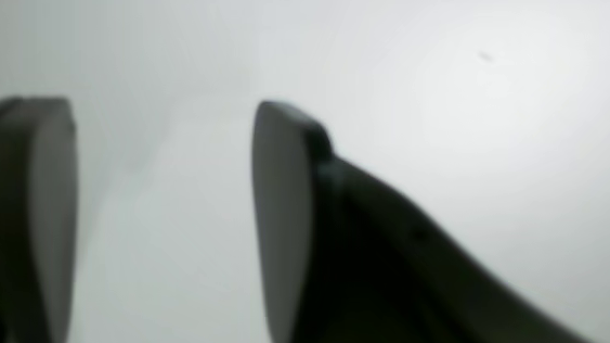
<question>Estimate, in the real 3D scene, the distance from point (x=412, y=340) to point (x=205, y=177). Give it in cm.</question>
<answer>About 15.0 centimeters</answer>
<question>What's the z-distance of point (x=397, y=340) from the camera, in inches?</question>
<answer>About 3.0 inches</answer>
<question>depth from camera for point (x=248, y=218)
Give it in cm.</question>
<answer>About 21.9 centimeters</answer>
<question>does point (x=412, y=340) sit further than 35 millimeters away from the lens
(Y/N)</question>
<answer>Y</answer>
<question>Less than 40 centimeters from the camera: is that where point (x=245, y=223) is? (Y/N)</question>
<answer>Y</answer>
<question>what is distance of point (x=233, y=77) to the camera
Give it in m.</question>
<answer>About 0.224 meters</answer>
